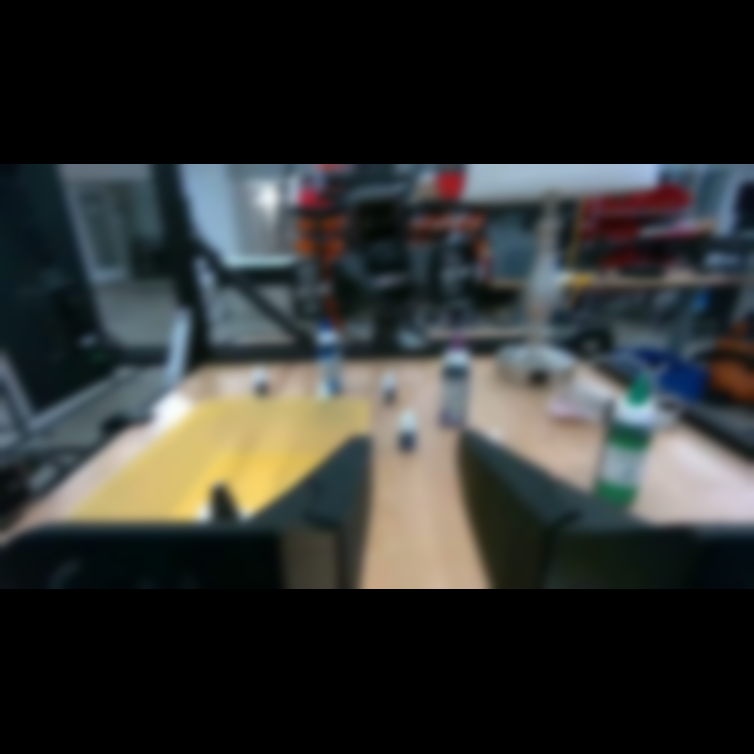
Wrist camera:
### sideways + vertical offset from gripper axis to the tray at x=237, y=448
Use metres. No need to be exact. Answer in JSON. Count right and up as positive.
{"right_m": -0.17, "up_m": -0.17}

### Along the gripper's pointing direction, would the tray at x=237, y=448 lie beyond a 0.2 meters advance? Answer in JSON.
{"value": true}

